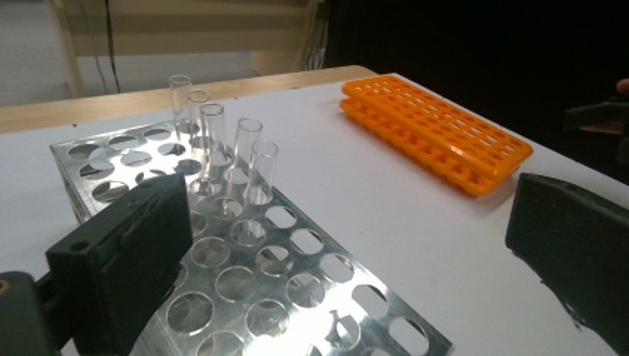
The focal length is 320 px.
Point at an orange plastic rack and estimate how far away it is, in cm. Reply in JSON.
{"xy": [448, 140], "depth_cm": 38.6}
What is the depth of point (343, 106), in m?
0.47
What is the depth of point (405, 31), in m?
1.33
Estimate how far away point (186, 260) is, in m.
0.16
